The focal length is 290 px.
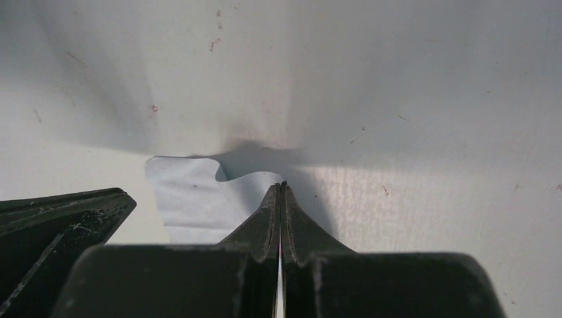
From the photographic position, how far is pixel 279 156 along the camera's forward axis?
165mm

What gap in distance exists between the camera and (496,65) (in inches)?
4.65

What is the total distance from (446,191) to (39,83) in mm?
263

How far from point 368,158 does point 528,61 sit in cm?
7.6

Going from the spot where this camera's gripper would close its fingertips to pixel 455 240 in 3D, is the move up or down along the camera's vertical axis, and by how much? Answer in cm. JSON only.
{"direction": "down", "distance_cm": 2.8}

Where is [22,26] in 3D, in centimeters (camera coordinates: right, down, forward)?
(-16.3, -8.2, 17.7)

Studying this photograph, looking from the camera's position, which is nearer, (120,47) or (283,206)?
(283,206)

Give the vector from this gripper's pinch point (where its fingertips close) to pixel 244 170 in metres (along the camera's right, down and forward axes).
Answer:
(-0.022, -0.010, 0.026)

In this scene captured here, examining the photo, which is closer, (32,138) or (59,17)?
(59,17)

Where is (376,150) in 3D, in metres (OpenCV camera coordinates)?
(0.048, -0.005, 0.147)

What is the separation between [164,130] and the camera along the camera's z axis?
0.590 ft

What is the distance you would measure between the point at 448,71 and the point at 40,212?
194 mm

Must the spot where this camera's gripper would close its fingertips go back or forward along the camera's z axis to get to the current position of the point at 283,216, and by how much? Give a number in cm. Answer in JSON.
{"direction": "back", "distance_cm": 4.8}

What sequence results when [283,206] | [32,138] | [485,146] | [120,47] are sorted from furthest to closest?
[32,138], [120,47], [485,146], [283,206]

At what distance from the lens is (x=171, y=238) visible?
222 millimetres

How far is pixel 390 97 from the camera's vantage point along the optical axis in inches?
5.31

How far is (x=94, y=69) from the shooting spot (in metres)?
0.17

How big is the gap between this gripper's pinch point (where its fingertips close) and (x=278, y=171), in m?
0.02

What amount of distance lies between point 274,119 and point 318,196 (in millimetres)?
52

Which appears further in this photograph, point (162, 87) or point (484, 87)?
point (162, 87)

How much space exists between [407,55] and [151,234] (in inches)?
8.52

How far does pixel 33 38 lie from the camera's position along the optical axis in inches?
7.02

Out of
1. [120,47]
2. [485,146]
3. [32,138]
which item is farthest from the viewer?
[32,138]

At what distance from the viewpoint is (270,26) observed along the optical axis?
0.14m

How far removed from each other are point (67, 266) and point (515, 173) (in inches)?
8.83

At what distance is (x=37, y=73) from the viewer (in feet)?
0.62

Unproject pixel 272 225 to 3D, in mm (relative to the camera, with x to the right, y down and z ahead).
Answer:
(-3, 21, 92)
